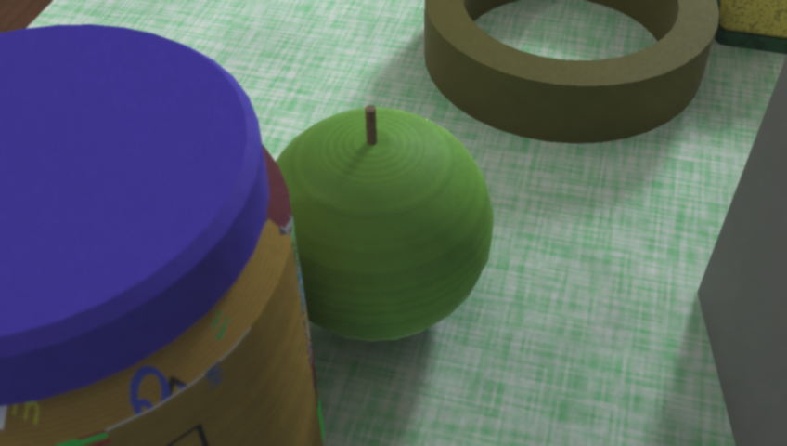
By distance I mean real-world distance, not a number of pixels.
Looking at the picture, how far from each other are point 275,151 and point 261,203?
5.85 inches

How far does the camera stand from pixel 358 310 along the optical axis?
0.204 m

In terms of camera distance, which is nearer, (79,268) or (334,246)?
(79,268)

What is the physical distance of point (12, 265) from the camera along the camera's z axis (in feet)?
0.406

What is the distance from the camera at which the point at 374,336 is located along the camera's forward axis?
8.44 inches

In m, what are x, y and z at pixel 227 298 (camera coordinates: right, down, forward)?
(-0.027, 0.012, 0.139)

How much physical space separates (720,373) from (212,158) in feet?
0.494

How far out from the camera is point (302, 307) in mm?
169

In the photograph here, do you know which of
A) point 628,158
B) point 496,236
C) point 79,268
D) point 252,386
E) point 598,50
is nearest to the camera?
point 79,268

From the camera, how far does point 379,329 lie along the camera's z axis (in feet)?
0.690

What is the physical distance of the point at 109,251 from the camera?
0.125m

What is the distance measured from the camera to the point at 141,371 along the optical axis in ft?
0.426

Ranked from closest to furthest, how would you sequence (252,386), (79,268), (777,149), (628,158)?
(79,268), (252,386), (777,149), (628,158)

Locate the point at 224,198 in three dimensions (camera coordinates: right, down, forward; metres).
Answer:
(-0.026, -0.004, 0.132)

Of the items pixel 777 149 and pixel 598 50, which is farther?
pixel 598 50

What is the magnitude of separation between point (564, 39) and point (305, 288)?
0.571 ft

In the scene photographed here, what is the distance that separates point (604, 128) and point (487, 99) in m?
0.040

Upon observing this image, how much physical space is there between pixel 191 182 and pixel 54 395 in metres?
0.037

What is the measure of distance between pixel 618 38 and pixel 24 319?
0.266 metres

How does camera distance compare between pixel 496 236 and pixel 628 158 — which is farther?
pixel 628 158

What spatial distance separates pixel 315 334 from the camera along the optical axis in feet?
0.778

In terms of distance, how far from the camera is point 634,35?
1.086 feet

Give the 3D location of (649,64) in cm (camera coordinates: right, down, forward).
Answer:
(8.3, -5.1, 27.9)
